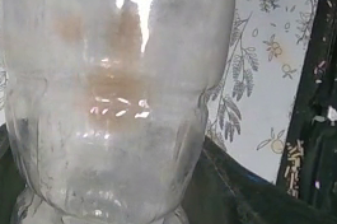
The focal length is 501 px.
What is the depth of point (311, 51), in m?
0.333
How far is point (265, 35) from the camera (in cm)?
32.9
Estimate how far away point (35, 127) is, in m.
0.099
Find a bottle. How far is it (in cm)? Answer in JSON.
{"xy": [118, 19], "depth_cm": 9.4}
